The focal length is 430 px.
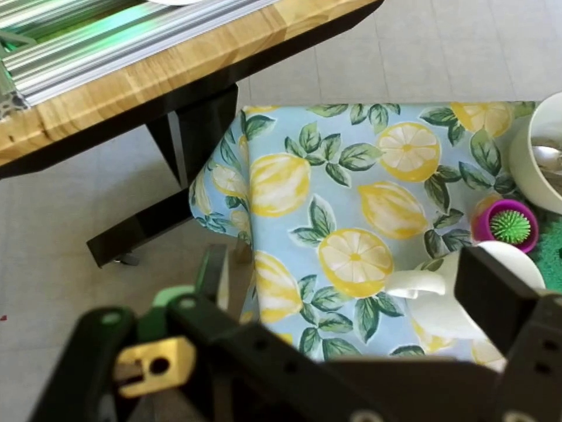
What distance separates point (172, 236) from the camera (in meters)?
1.183

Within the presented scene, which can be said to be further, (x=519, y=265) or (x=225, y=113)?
(x=225, y=113)

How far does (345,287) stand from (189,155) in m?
0.410

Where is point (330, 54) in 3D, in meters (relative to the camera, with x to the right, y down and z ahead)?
(0.165, -0.527, 1.452)

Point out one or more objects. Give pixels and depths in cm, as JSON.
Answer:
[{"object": "green spiky ball", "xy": [511, 227], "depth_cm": 46.5}, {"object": "wooden bench", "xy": [122, 99], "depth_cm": 46.5}, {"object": "lemon-print table", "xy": [338, 181], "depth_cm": 48.1}, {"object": "pale bowl", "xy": [525, 164], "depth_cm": 46.7}, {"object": "metal spoon", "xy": [554, 160], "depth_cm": 50.0}, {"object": "small purple cup", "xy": [482, 227], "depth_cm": 47.2}]

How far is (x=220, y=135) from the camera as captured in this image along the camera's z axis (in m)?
0.715

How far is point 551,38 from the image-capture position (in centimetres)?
161.7

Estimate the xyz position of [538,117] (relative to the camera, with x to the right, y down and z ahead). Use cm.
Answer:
(28.8, -10.5, 49.5)

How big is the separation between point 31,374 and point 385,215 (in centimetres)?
100.4

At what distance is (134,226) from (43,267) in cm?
29.7

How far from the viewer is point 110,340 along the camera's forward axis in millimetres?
97

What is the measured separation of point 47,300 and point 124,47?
33.89 inches

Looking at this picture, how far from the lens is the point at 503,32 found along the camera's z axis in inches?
62.62

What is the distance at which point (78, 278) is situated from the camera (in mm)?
1113

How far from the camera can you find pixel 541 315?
0.112 metres

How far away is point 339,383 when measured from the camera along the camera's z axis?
0.078 meters

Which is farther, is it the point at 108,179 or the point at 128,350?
the point at 108,179

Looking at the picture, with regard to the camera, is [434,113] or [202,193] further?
[202,193]
